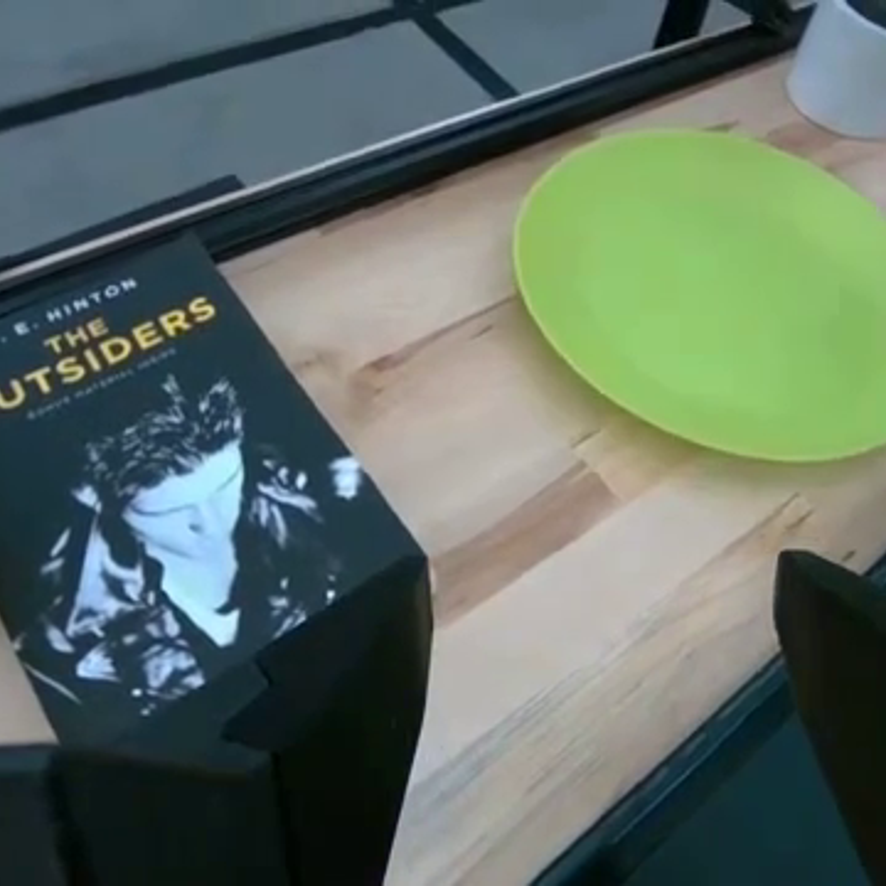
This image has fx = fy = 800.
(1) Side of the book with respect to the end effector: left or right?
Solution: left
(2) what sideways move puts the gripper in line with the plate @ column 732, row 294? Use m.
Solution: My estimate is 0.107 m to the right.
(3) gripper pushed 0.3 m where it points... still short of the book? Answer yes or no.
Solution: No
